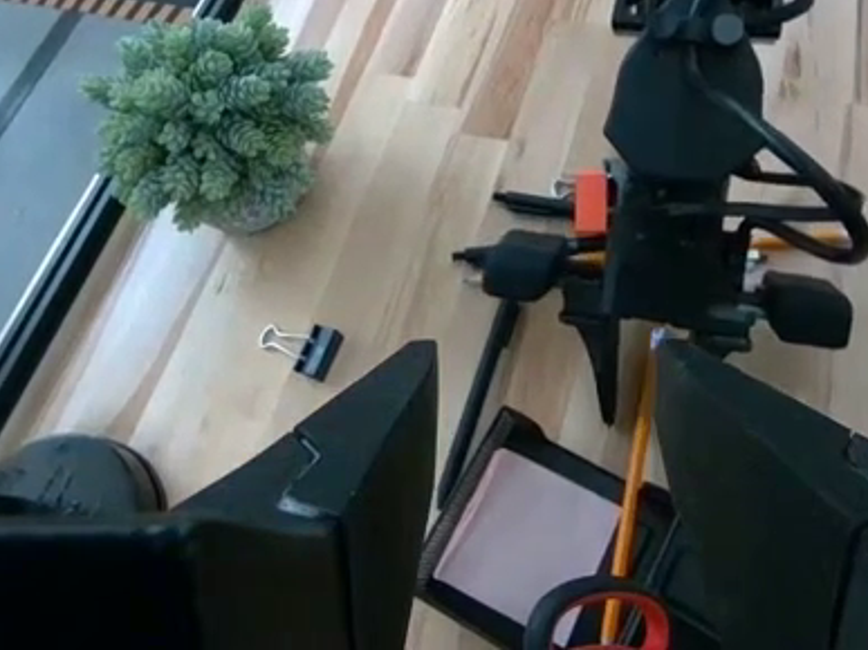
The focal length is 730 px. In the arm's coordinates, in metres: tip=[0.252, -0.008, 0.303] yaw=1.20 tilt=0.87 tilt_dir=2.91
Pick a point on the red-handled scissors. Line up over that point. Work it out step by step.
Red-handled scissors: at (595, 590)
Spot straight below the gripper: (613, 571)
Offset right in the picture ≈ -0.004 m
Offset up in the picture ≈ -0.017 m
Picture right, in the arm's axes = (cos(yaw), sin(yaw)) = (cos(1.20), sin(1.20)) = (0.362, 0.932)
Picture up, in the arm's axes = (-sin(yaw), cos(yaw)) = (-0.932, 0.362)
Move = offset right * picture right + offset up * picture up = -0.004 * (0.362, 0.932) + (-0.017) * (-0.932, 0.362) = (0.014, -0.010) m
New position = tip + move = (0.252, -0.008) + (0.014, -0.010) = (0.266, -0.018) m
Length of the move = sqrt(0.014^2 + (-0.010)^2) = 0.017 m
Lined up to begin with (within 0.02 m)? 0.017 < 0.02, so yes
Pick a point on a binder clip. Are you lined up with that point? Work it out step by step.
Binder clip: at (317, 350)
Spot straight below the gripper: (613, 571)
Offset right in the picture ≈ -0.174 m
Offset up in the picture ≈ 0.134 m
Picture right, in the arm's axes = (cos(yaw), sin(yaw)) = (cos(1.20), sin(1.20)) = (0.362, 0.932)
Picture up, in the arm's axes = (-sin(yaw), cos(yaw)) = (-0.932, 0.362)
Move = offset right * picture right + offset up * picture up = -0.174 * (0.362, 0.932) + 0.134 * (-0.932, 0.362) = (-0.188, -0.114) m
New position = tip + move = (0.252, -0.008) + (-0.188, -0.114) = (0.064, -0.122) m
Length of the move = sqrt((-0.188)^2 + (-0.114)^2) = 0.220 m
Lined up (within 0.02 m)? 0.220 >= 0.02, so no
